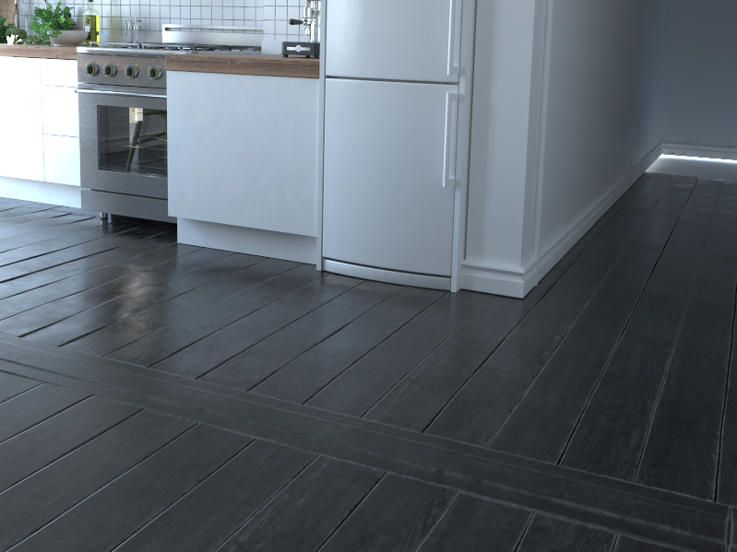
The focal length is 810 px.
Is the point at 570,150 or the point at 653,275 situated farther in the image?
the point at 570,150

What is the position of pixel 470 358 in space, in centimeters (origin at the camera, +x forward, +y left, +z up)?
(257, -32, -25)

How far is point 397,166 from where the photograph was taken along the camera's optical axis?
316 cm

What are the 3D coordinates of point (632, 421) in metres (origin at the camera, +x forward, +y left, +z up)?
(2.18, -0.69, -0.38)

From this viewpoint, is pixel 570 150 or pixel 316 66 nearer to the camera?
pixel 316 66

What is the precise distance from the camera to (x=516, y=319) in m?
2.93

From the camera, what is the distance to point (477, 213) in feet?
10.4

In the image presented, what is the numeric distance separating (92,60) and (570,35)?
232cm

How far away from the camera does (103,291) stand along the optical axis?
3141 millimetres

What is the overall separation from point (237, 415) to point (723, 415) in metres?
1.32

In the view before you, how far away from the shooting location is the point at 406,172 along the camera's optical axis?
315 centimetres

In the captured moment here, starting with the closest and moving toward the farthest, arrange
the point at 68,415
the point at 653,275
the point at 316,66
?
1. the point at 68,415
2. the point at 316,66
3. the point at 653,275

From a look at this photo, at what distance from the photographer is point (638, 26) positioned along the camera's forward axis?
17.3 feet

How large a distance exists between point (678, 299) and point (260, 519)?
2058mm

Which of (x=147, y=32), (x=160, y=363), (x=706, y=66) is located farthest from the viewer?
(x=706, y=66)

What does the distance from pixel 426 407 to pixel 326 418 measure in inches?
10.8

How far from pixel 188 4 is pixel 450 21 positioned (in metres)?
2.09

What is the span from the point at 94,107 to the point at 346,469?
2.79m

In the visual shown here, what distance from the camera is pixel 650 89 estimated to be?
624 cm

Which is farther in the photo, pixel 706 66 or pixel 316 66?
pixel 706 66

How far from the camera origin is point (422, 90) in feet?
9.96

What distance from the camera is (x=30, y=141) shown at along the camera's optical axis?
14.7 ft

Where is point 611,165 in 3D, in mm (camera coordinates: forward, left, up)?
(4861, -1480, 670)
